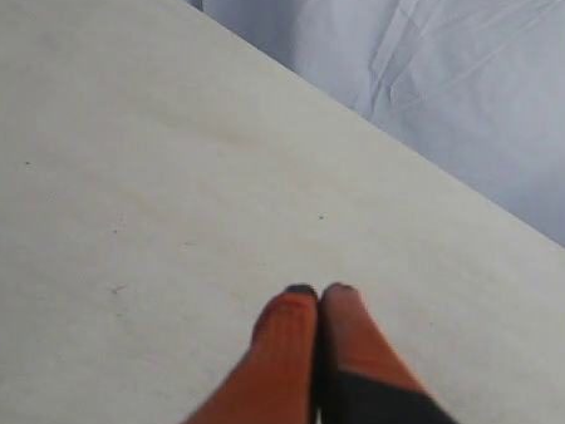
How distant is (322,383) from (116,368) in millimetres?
238

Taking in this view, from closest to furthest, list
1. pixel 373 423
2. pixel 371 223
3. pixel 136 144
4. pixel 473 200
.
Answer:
pixel 373 423 → pixel 136 144 → pixel 371 223 → pixel 473 200

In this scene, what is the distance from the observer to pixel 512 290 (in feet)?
1.96

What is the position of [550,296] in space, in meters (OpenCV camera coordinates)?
(0.276, 0.087, 0.634)

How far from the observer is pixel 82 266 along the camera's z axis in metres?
0.35

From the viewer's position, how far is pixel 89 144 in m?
0.42

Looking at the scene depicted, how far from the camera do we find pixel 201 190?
44.9 cm

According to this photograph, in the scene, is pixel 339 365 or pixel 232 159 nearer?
pixel 339 365

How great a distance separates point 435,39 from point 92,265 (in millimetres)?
591

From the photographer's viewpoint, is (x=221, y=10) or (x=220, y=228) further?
(x=221, y=10)

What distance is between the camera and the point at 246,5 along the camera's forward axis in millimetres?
824

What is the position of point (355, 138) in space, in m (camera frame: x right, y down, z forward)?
(0.079, -0.079, 0.656)

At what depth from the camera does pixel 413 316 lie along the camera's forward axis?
479 mm

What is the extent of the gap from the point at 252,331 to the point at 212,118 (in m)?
0.22

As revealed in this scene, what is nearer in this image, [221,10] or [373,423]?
[373,423]

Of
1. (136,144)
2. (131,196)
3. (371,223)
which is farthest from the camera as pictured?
(371,223)

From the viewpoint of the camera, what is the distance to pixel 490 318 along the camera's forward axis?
1.766ft

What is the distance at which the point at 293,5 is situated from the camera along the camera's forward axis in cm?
80.5

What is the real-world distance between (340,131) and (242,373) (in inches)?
22.64

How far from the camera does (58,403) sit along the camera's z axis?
29.0cm

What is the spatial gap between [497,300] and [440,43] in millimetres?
376

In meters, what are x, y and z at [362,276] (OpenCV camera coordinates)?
(0.062, 0.050, 0.480)

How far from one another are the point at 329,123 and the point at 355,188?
4.02 inches
